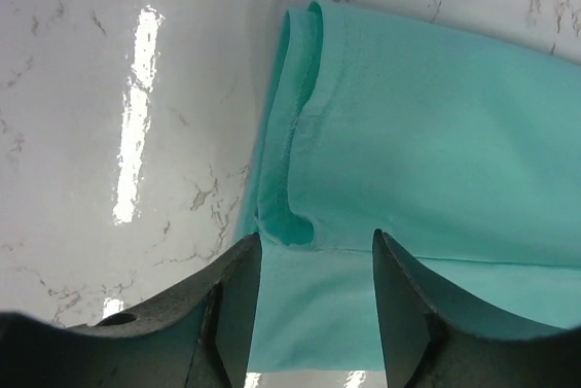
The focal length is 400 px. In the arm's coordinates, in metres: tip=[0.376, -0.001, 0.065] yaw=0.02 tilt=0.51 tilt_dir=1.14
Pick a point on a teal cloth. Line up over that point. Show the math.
Teal cloth: at (493, 152)
Where the gripper would land: (291, 188)
Error right in the picture ≈ 0.111 m
Error up in the picture ≈ 0.008 m
Picture right, in the arm's axes = (cos(yaw), sin(yaw)) = (cos(0.02), sin(0.02)) = (1.000, 0.020)
Picture up, in the arm's axes = (-sin(yaw), cos(yaw)) = (-0.020, 1.000)
Move = error right · picture right + error up · picture up = 0.111 · (1.000, 0.020) + 0.008 · (-0.020, 1.000) = (0.111, 0.010) m
New position = tip + move = (0.376, -0.001) + (0.111, 0.010) = (0.487, 0.009) m
Distance to move = √(0.111² + 0.010²) = 0.111 m
Lined up to begin with (within 0.02 m)? 0.111 ≥ 0.02, so no
